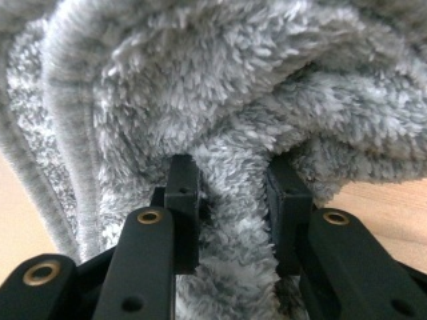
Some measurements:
The z-distance from the camera to the grey fluffy towel at (235, 85) is 8 centimetres.
The point at (285, 120) and the grey fluffy towel at (235, 85) sit about 2 centimetres from each other.
The estimated distance from the point at (133, 95) to the point at (226, 295) is 6 centimetres.
The distance between the lens and the point at (285, 120) is 9 centimetres.
From the viewpoint of this photo, the point at (133, 95) is 8 centimetres away.
The point at (390, 262) appears at a camera distance of 6 centimetres.
